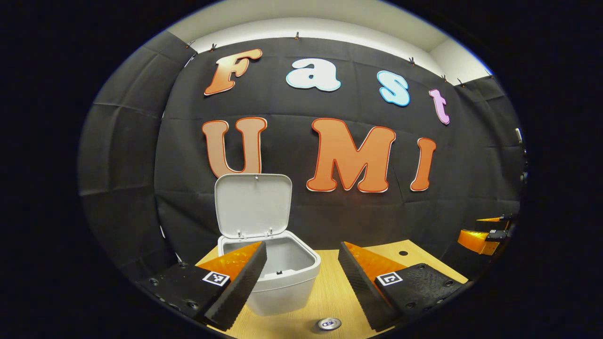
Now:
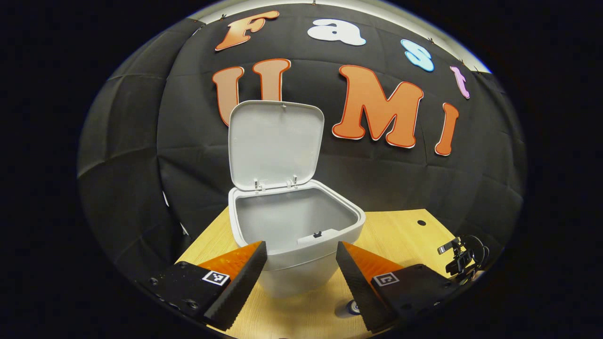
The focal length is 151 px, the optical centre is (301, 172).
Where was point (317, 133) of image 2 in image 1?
[286, 195]
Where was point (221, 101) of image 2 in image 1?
[210, 154]
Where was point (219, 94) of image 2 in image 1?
[208, 146]
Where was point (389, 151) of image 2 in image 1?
[363, 197]
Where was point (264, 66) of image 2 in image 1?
[245, 124]
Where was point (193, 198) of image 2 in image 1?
[187, 235]
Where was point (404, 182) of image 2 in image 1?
[381, 221]
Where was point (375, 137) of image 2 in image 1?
[347, 188]
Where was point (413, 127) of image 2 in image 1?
[385, 171]
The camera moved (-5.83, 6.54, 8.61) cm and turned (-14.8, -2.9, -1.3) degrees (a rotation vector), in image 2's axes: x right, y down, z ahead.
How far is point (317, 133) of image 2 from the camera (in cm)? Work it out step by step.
In image 1: (286, 195)
Lens distortion: too large to triangulate
Estimated depth: about 34.7 cm
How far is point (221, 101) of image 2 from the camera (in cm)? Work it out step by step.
In image 1: (210, 154)
Lens distortion: too large to triangulate
Estimated depth: about 48.2 cm
